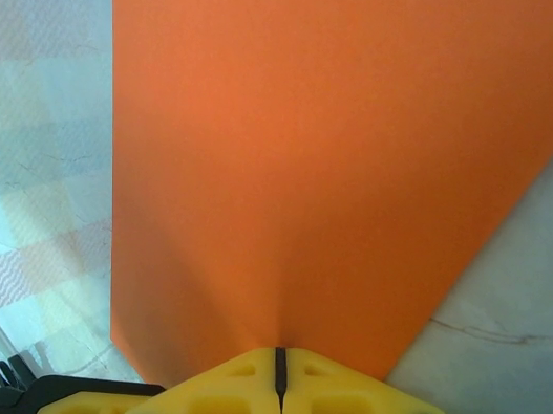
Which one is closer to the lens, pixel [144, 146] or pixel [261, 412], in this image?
pixel [261, 412]
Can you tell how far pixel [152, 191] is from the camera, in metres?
0.112 m
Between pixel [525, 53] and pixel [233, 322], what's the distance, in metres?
0.084 m
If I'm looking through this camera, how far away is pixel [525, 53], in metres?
0.045 m
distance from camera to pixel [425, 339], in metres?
0.066 m
